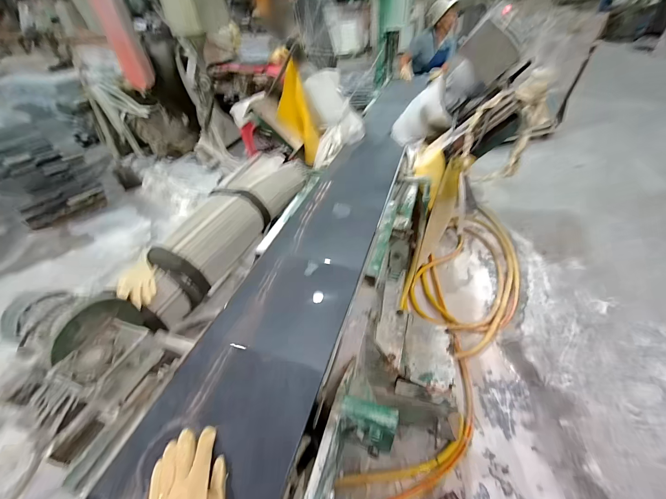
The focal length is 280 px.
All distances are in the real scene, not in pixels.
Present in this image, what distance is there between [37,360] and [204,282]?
1.584 ft

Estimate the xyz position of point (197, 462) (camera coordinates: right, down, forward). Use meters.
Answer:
(-0.228, 0.358, 0.479)

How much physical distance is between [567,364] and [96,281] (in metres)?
2.818

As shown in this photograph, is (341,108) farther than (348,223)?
No

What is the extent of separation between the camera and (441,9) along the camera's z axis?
6.942 feet

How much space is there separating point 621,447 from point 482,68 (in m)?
1.739

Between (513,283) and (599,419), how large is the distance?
2.419ft

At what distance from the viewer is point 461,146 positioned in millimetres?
1170

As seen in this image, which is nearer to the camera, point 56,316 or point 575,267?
point 56,316

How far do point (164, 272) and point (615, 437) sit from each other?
1875 mm

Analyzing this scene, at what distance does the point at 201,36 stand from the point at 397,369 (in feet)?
8.622

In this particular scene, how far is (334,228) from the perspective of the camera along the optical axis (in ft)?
6.509

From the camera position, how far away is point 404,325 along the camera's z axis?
1.103 metres

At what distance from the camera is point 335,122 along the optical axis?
1479 mm

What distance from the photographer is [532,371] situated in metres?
1.386

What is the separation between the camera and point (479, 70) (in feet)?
4.546

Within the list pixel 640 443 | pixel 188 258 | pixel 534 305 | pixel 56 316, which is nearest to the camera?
pixel 56 316

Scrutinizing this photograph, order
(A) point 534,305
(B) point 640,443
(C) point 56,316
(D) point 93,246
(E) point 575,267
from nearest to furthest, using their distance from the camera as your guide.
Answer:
(C) point 56,316, (B) point 640,443, (A) point 534,305, (E) point 575,267, (D) point 93,246

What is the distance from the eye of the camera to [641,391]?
1.307m

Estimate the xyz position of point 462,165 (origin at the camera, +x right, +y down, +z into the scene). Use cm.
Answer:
(55.2, -35.8, 121.8)

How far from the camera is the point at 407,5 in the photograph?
1816 mm

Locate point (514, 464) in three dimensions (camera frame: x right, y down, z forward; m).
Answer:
(0.706, 0.834, 1.104)

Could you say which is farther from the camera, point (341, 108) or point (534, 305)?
point (534, 305)
